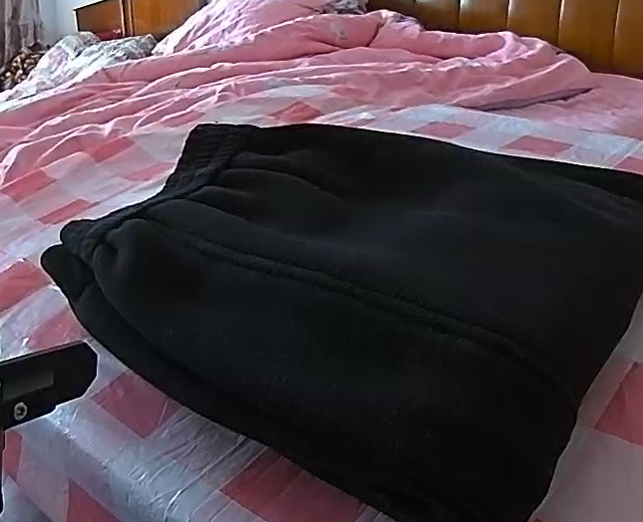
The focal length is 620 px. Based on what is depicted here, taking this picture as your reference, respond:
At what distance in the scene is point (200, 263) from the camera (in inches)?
11.14

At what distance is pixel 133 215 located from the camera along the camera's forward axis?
1.096 ft

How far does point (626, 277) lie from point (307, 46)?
1455 millimetres

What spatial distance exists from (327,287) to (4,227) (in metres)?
0.50

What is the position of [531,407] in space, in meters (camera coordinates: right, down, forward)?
(0.069, 0.048, 0.190)

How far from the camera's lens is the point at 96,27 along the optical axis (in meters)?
3.62

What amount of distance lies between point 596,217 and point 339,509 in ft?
0.66

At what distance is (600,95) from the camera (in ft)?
4.51

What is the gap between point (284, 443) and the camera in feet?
0.72

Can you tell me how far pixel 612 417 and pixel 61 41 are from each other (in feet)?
13.46

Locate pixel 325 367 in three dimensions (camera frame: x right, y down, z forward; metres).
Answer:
(0.001, 0.037, 0.216)

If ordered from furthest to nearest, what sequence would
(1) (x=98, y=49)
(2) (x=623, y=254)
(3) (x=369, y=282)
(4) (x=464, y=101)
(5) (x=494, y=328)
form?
(1) (x=98, y=49) → (4) (x=464, y=101) → (2) (x=623, y=254) → (3) (x=369, y=282) → (5) (x=494, y=328)

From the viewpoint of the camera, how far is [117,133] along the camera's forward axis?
0.91 metres

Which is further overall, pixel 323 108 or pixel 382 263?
pixel 323 108

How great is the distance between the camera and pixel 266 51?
1534mm

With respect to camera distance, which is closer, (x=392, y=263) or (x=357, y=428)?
(x=357, y=428)

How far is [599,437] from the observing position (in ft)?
0.76

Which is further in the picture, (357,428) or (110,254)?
(110,254)

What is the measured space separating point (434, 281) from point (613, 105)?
127.7 cm

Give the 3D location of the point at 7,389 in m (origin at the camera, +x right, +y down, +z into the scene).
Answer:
(-0.093, 0.030, 0.159)

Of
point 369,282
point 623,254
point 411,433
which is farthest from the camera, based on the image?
point 623,254

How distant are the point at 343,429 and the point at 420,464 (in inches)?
1.14

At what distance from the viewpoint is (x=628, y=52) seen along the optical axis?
5.167 ft
